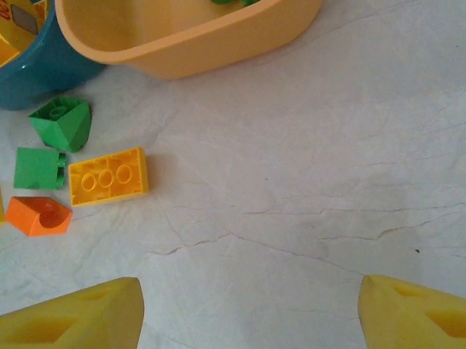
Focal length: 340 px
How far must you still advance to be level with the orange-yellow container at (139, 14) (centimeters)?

It's 21.1 centimeters.

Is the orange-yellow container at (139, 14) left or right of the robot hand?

It's left for the orange-yellow container at (139, 14).

